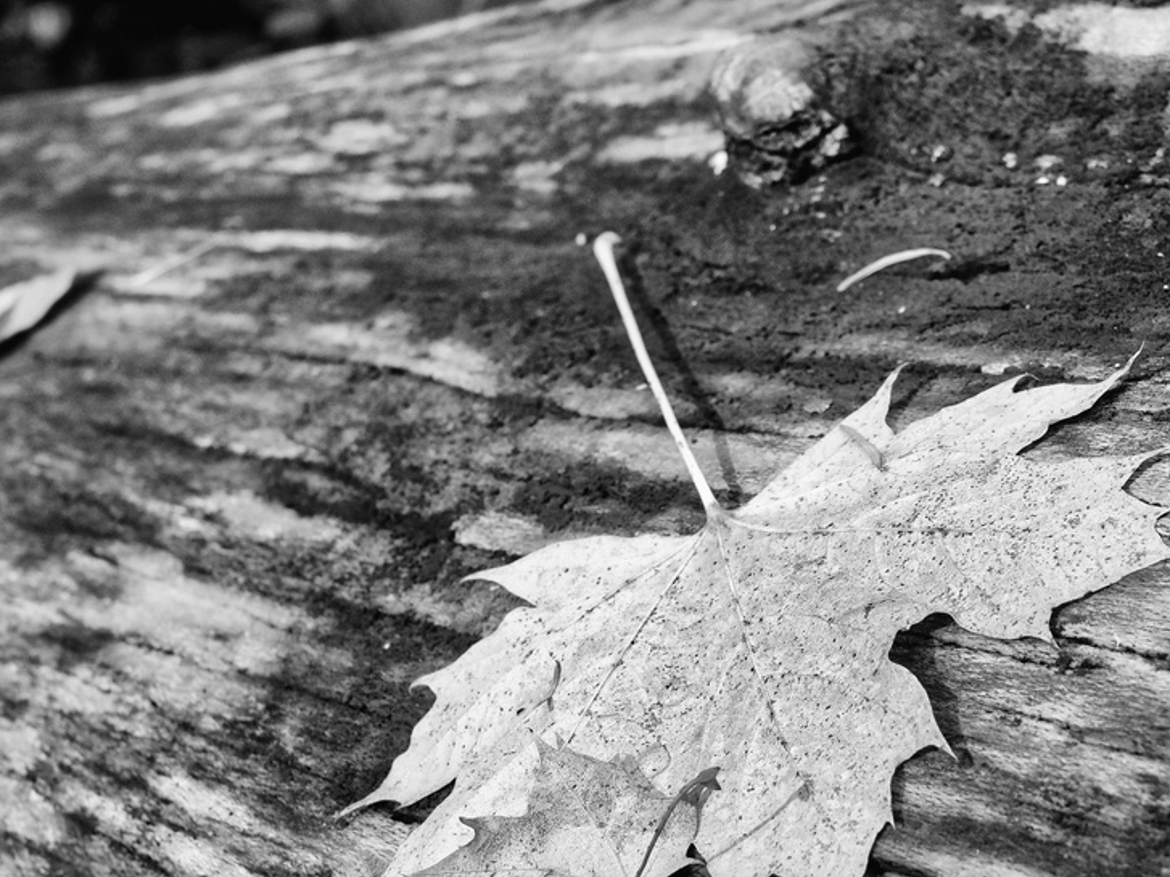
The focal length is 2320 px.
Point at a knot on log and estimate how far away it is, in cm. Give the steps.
Position in the image: (776, 113)
Edges: (749, 41), (803, 177)
Size in pixels = √((803 − 749)² + (177 − 41)²) = 146 px
Real size ≈ 2.5 cm
Depth = focal length × real size / size in pixels = 2320 × 2.5 / 146 = 39.7 cm
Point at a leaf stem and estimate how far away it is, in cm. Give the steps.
Position in the image: (650, 370)
Edges: (597, 238), (713, 518)
Size in pixels = √((713 − 597)² + (518 − 238)²) = 303 px
Real size ≈ 5.2 cm
Depth = focal length × real size / size in pixels = 2320 × 5.2 / 303 = 39.8 cm
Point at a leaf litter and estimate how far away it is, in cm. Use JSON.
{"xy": [737, 671], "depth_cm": 32.4}
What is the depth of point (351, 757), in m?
0.346
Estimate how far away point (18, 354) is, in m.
0.474
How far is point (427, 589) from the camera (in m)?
0.363
